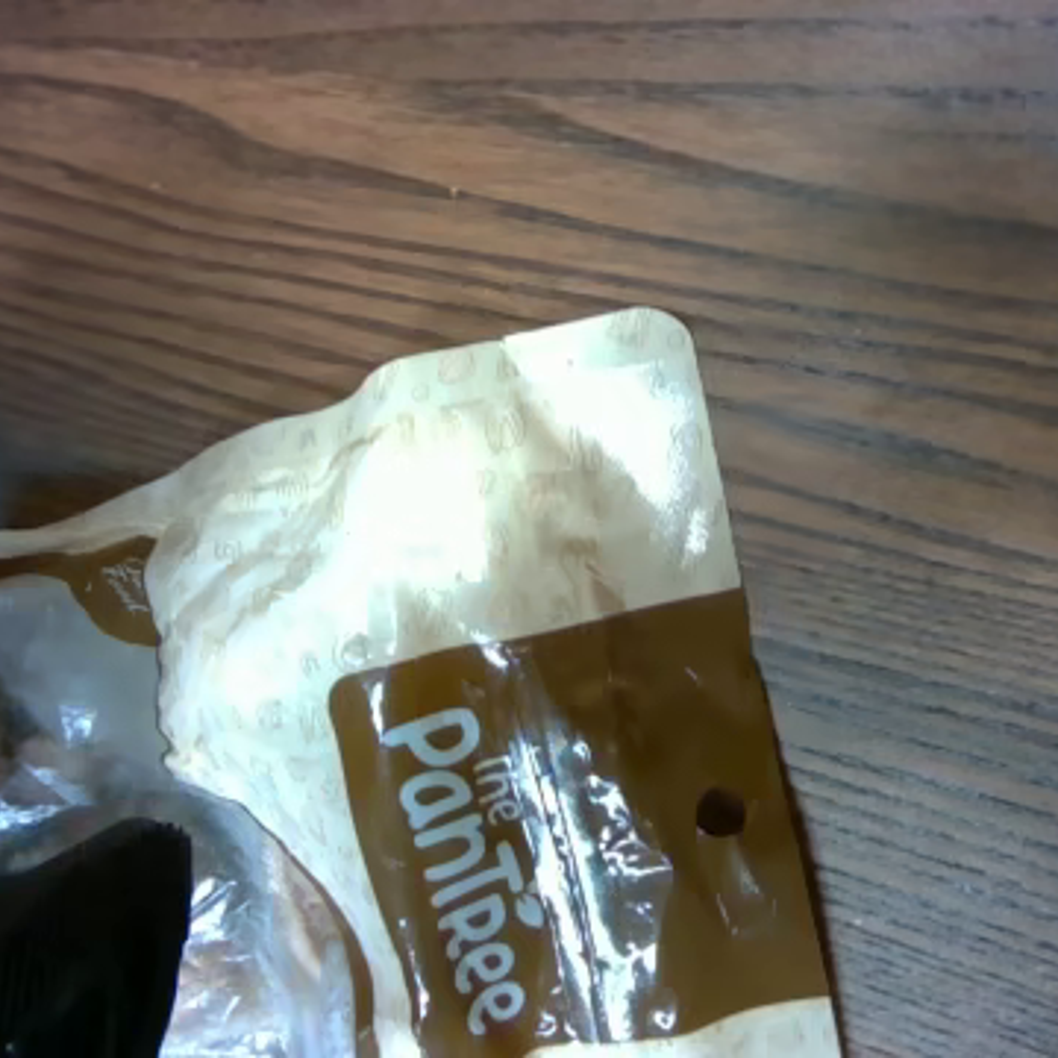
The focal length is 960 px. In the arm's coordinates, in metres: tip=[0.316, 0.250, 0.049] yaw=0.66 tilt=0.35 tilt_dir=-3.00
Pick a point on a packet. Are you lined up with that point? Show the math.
Packet: at (371, 656)
Where the gripper would land: (752, 663)
Error right in the image: about -0.053 m
Error up in the image: about 0.003 m
Image right, in the arm's axes = (cos(yaw), sin(yaw)) = (cos(0.66), sin(0.66)) = (0.790, 0.613)
Image up, in the arm's axes = (-sin(yaw), cos(yaw)) = (-0.613, 0.790)
Move = error right * image right + error up * image up = -0.053 * (0.790, 0.613) + 0.003 * (-0.613, 0.790) = (-0.044, -0.030) m
New position = tip + move = (0.316, 0.250) + (-0.044, -0.030) = (0.272, 0.220) m
Length of the move = sqrt((-0.044)^2 + (-0.030)^2) = 0.053 m
Lined up (within 0.02 m)? 0.053 >= 0.02, so no
